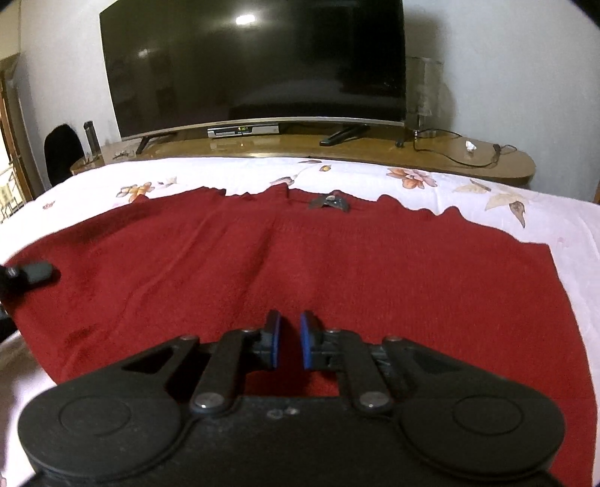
Which is the closer of the two, the spot at (459, 326) or the spot at (270, 177)?
Depth-wise, of the spot at (459, 326) and the spot at (270, 177), the nearer is the spot at (459, 326).
What distance is the spot at (154, 37) from the camera at? Answer in centimetres.
Seen from the camera, the spot at (154, 37) lies at a depth of 67.9 centimetres.
How far off is the spot at (282, 197) from whoever took this picture? Answer in centimetres.
The camera sees the spot at (282, 197) at a depth of 28.7 centimetres.
